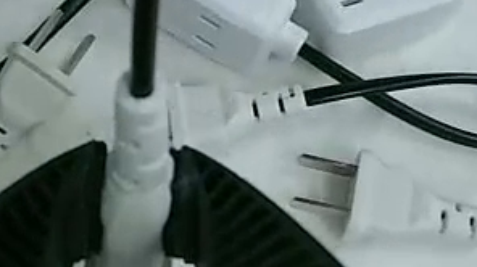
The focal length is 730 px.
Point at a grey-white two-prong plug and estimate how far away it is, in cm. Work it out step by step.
Pixel: (385, 203)
Edges: (394, 239), (395, 168)
Size in pixels = sqrt((395 - 394)**2 + (239 - 168)**2) = 71 px
Real size ~ 1.9 cm
Depth = focal length * real size / size in pixels = 730 * 1.9 / 71 = 19.5 cm
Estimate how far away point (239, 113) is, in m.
0.203
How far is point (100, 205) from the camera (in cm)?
12.8
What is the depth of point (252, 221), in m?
0.110
